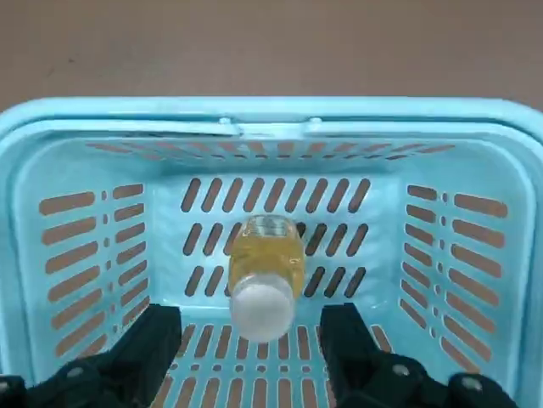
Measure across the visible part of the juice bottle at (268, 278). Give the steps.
Physical size ~ 5.7 cm
Opposite edges: (229, 276), (303, 280)
Size in the image = sqrt((303 - 229)**2 + (280 - 276)**2) = 74 px
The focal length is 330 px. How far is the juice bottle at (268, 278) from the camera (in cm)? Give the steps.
Depth = focal length * physical size / size in the image = 330 * 5.7 / 74 = 25.4 cm
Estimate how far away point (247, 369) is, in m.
0.28
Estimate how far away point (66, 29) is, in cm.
32.3
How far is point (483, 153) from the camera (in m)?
0.19
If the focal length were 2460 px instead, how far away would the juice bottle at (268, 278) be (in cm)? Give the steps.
Depth = focal length * physical size / size in the image = 2460 * 5.7 / 74 = 189.5 cm
